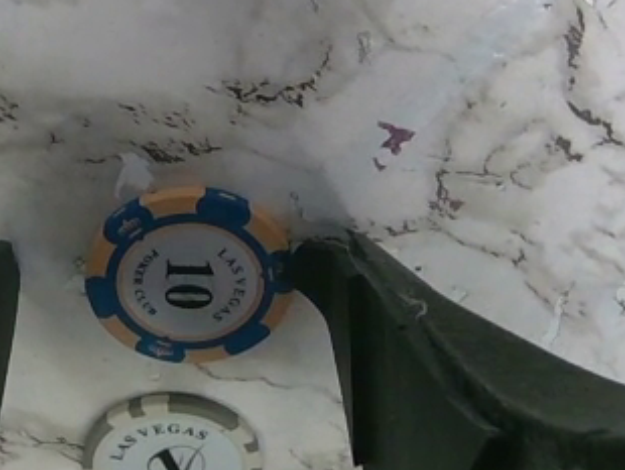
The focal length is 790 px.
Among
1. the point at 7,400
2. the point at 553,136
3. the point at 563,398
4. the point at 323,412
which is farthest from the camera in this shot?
the point at 323,412

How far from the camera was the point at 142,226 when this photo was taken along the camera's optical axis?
0.473ft

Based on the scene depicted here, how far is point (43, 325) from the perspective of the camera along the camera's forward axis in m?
0.16

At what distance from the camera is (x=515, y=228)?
15.5 cm

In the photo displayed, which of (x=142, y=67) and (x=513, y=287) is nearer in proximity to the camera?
(x=142, y=67)

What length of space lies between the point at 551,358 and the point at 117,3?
3.21 inches

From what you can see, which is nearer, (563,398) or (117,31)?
(563,398)

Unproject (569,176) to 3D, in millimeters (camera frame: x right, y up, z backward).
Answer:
(46, 11, -149)

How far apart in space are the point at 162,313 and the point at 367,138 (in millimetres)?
53

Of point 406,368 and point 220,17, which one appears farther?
point 220,17

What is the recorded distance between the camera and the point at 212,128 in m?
0.14

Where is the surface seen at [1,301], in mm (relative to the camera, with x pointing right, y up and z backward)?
(-48, -10, -119)

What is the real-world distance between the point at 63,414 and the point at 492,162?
0.10 m

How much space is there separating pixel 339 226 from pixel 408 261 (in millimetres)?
16

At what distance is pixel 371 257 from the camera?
132 mm

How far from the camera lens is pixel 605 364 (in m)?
0.18

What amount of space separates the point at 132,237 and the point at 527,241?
0.07m

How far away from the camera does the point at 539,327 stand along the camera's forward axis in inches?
6.67

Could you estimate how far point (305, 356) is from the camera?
0.17 m

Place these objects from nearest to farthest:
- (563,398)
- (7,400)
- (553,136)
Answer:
(563,398) → (7,400) → (553,136)

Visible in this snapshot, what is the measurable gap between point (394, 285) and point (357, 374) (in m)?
0.01

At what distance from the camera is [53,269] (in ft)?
0.49

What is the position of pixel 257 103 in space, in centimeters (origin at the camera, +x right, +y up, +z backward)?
(-1.0, 2.3, -13.5)
